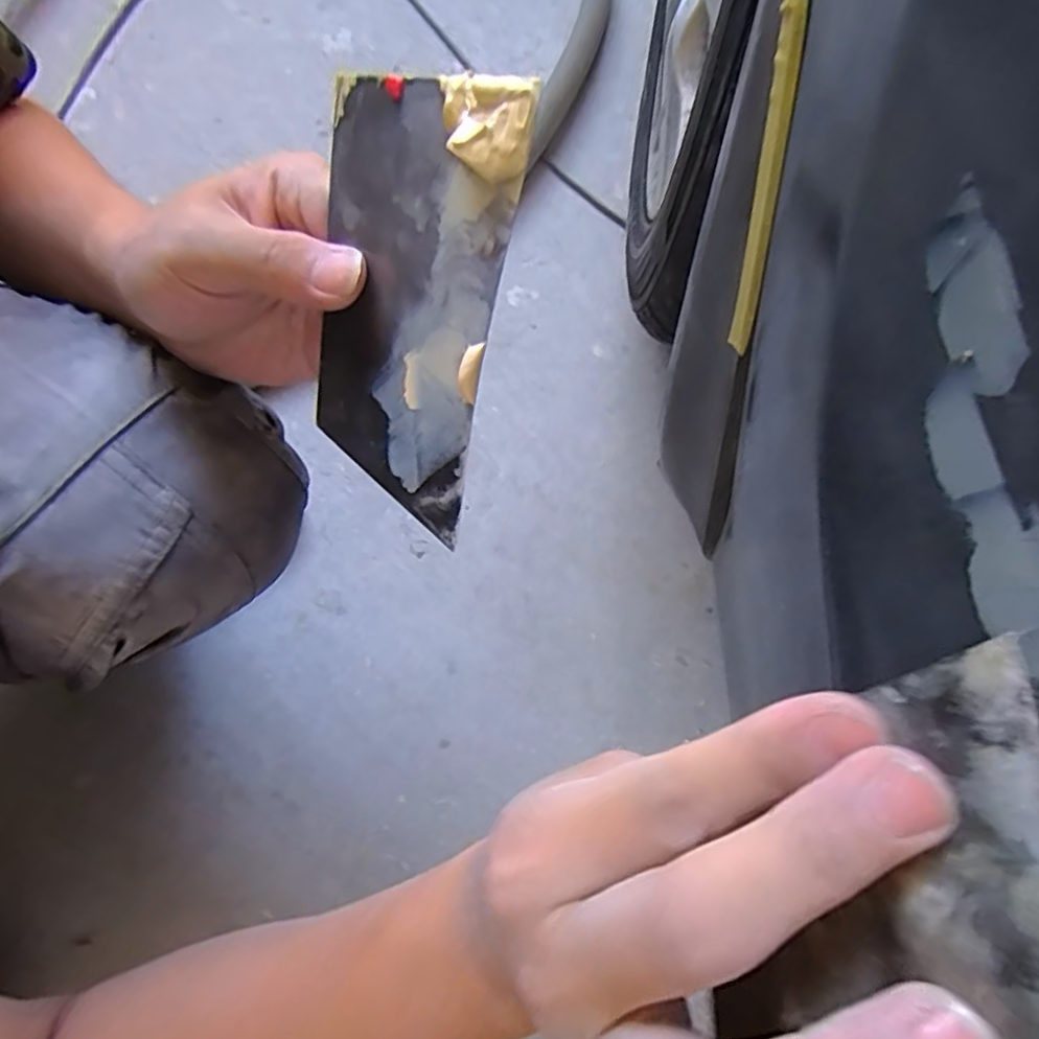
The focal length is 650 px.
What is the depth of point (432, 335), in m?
0.20
